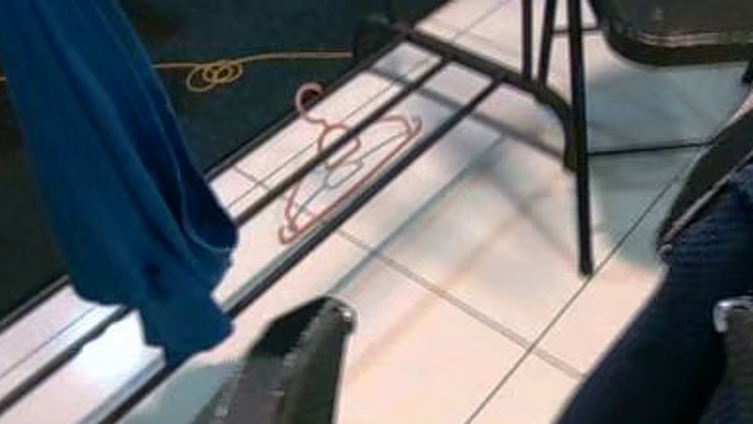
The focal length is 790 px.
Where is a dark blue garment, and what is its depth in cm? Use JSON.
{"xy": [146, 233], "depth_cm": 76.1}
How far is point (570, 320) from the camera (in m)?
1.114
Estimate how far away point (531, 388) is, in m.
1.038
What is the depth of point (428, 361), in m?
1.065
